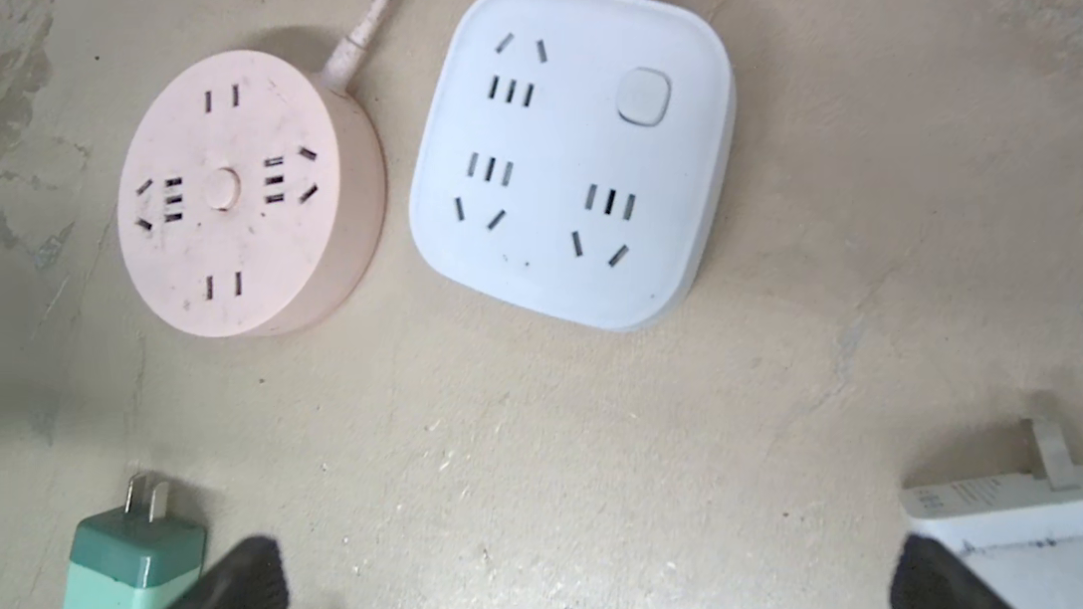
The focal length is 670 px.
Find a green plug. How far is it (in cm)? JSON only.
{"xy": [132, 549], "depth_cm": 24.3}
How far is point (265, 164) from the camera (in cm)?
24.3
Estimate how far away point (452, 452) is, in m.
0.241
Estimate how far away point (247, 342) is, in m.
0.270
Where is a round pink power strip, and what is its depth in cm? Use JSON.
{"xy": [253, 189], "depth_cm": 24.3}
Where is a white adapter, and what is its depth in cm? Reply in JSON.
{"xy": [571, 164], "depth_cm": 21.0}
